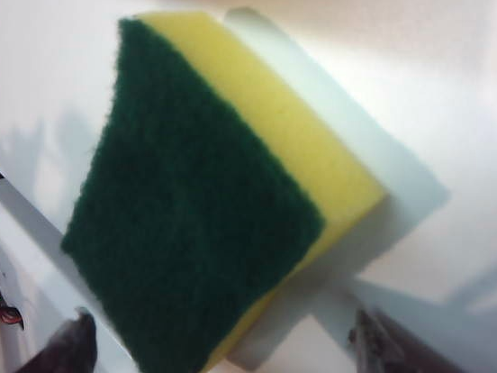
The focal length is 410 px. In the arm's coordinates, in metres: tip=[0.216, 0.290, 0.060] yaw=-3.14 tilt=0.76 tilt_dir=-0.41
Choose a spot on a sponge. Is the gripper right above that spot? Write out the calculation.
Sponge: pixel (198, 212)
Going straight down, the gripper lands at: (243, 304)
Offset right in the picture ≈ -0.015 m
Offset up in the picture ≈ 0.020 m
Picture right, in the arm's axes = (cos(yaw), sin(yaw)) = (cos(-3.14), sin(-3.14)) = (-1.000, -0.002)
Picture up, in the arm's axes = (-sin(yaw), cos(yaw)) = (0.002, -1.000)
Move = offset right * picture right + offset up * picture up = -0.015 * (-1.000, -0.002) + 0.020 * (0.002, -1.000) = (0.015, -0.020) m
Target = tip + move = (0.216, 0.290) + (0.015, -0.020) = (0.231, 0.270) m
Distance to move = sqrt(0.015^2 + (-0.020)^2) = 0.025 m
Lined up (within 0.02 m)? 0.025 >= 0.02, so no
